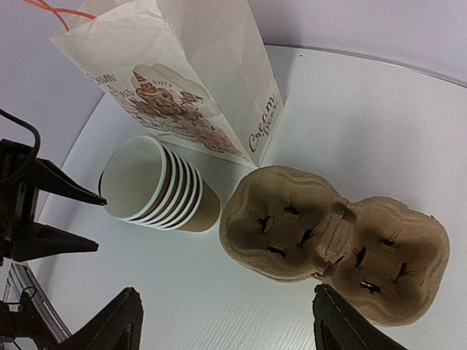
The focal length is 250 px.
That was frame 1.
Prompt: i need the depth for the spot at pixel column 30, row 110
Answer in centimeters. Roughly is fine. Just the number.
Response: 46

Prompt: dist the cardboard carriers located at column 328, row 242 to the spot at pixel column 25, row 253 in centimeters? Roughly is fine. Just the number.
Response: 25

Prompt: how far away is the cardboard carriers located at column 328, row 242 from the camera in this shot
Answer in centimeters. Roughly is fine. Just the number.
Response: 19

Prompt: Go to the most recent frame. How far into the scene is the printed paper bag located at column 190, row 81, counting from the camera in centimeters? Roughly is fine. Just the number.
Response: 21

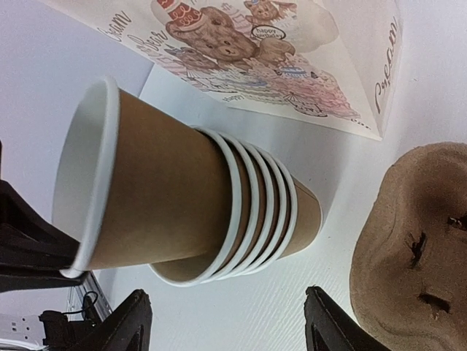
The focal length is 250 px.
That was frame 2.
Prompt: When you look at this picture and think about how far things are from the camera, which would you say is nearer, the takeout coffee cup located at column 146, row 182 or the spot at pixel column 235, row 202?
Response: takeout coffee cup located at column 146, row 182

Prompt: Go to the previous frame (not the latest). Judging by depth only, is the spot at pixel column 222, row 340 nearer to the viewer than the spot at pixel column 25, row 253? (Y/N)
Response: N

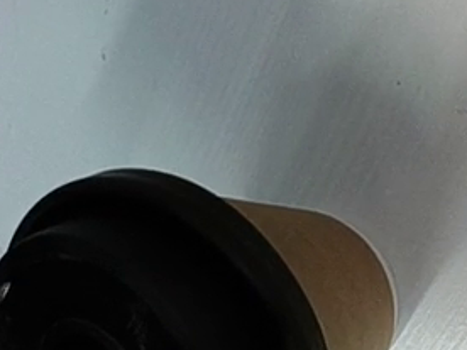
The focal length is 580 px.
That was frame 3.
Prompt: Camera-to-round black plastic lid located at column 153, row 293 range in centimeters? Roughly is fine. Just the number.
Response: 10

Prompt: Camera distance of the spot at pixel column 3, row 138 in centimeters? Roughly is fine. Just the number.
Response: 29

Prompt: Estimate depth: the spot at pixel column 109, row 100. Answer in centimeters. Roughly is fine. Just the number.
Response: 25

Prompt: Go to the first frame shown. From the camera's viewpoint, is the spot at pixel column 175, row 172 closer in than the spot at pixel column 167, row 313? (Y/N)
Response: Y

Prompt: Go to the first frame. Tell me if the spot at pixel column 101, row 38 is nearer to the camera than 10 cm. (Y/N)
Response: N

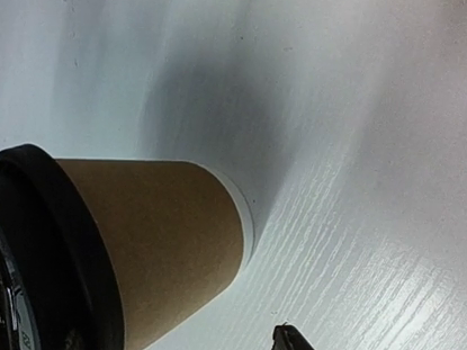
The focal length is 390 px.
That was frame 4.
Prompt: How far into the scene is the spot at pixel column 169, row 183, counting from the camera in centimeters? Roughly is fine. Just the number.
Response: 14

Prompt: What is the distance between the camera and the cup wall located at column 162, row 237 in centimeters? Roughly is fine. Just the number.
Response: 12

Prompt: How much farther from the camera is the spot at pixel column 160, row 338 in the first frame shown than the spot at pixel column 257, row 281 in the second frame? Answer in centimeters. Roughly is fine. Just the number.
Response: 7

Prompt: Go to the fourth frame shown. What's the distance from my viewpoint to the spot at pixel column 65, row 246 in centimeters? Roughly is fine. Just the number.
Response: 9

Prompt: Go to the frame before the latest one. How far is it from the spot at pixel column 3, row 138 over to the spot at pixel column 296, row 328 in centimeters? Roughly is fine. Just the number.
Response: 24

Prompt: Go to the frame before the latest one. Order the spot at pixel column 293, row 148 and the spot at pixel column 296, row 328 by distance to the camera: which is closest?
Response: spot at pixel column 296, row 328

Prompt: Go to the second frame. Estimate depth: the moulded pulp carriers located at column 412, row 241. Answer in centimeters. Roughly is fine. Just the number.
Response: 11

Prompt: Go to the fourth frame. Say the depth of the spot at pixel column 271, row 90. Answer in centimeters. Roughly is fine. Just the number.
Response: 16

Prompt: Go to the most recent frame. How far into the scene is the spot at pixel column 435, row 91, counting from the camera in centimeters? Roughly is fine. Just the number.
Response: 12

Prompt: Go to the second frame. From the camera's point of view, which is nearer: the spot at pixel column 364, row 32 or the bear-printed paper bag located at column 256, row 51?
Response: spot at pixel column 364, row 32

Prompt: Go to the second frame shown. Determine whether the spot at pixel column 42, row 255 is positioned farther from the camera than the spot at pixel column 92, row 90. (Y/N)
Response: N

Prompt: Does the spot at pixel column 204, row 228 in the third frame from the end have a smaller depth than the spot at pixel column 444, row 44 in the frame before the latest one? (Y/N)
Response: Y

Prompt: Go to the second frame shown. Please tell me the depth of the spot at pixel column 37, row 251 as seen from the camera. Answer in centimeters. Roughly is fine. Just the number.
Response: 8

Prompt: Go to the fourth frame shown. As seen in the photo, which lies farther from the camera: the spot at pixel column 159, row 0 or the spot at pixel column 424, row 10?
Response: spot at pixel column 159, row 0

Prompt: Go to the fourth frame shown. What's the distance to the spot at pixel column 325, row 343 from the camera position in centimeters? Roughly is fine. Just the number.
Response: 16

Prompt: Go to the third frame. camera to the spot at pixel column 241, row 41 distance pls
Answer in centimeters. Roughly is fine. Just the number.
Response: 21

